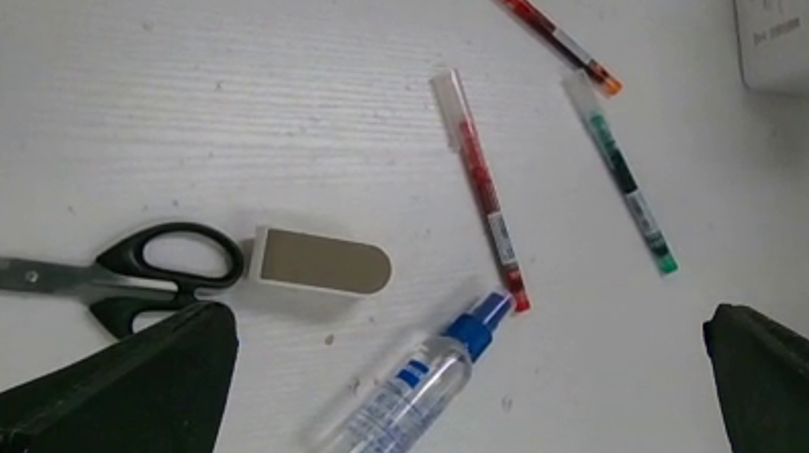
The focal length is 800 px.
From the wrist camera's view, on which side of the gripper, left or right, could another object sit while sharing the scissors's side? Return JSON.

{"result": "left"}

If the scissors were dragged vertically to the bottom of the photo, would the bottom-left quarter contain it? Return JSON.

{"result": "yes"}

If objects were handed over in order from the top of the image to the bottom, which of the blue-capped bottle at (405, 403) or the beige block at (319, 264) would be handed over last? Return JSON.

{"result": "the blue-capped bottle"}

